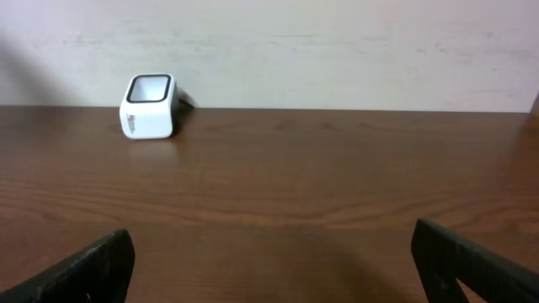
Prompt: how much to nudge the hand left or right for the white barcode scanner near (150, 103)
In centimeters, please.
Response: Estimate: 20.4 centimeters to the left.

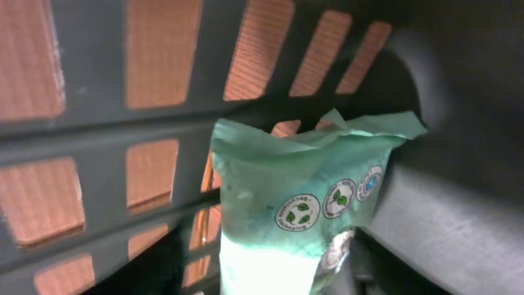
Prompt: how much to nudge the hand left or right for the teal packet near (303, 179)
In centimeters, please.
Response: Estimate: 1.3 centimeters to the right.

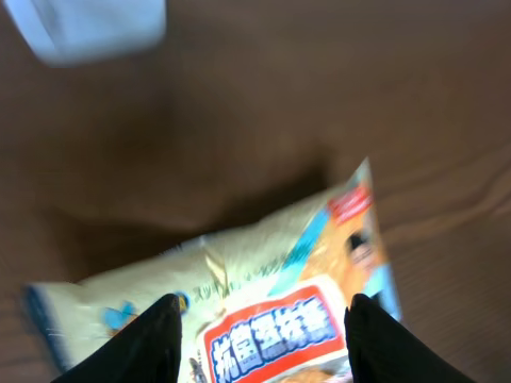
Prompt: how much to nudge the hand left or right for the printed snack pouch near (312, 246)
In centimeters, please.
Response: Estimate: 3.0 centimeters to the right.

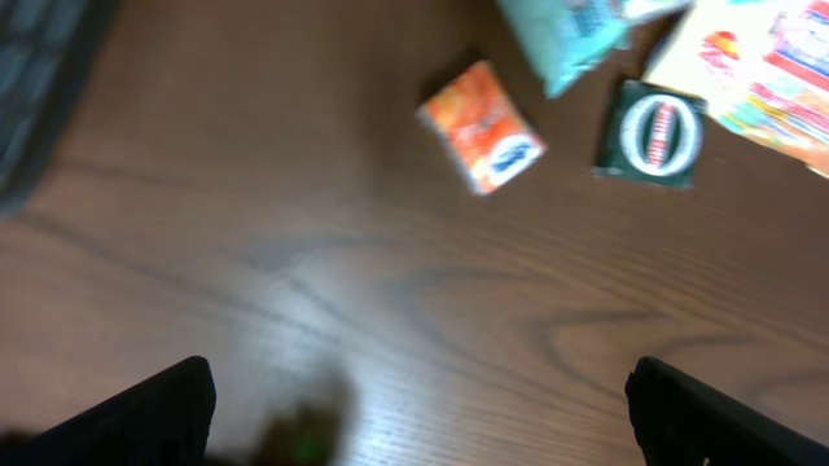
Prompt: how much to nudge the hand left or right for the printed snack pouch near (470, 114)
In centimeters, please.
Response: Estimate: 3.4 centimeters to the right.

